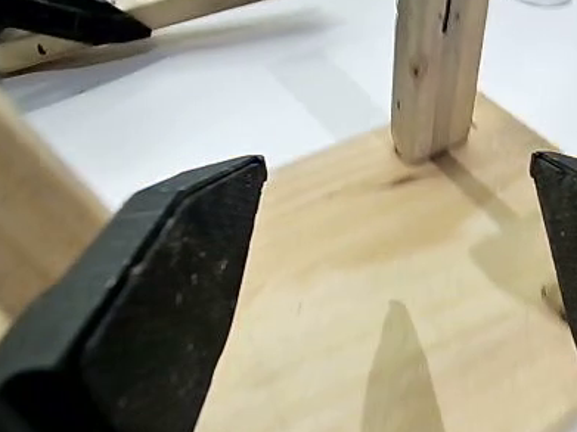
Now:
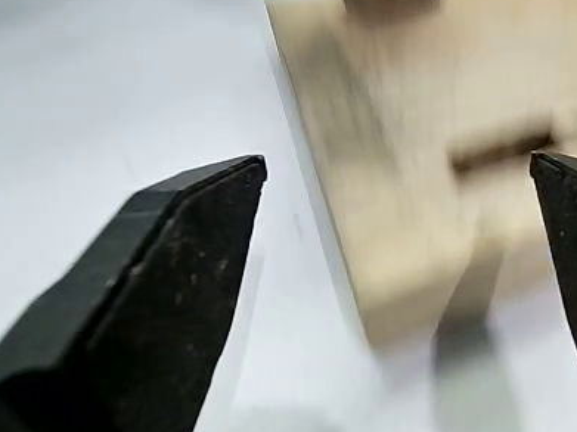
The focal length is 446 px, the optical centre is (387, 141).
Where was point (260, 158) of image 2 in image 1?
on the gripper
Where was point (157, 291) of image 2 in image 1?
on the gripper
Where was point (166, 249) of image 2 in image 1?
on the gripper
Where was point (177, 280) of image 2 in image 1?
on the gripper
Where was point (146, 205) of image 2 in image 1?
on the gripper
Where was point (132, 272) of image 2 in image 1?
on the gripper
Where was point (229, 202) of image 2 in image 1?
on the gripper
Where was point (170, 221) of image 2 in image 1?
on the gripper
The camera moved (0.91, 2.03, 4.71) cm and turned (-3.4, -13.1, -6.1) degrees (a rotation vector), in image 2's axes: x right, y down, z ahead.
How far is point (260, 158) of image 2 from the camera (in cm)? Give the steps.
In image 1: it moves with the camera, so can't triangulate
Depth ~ 10.1 cm
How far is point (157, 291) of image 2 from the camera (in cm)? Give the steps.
In image 1: it moves with the camera, so can't triangulate
Depth ~ 6.2 cm
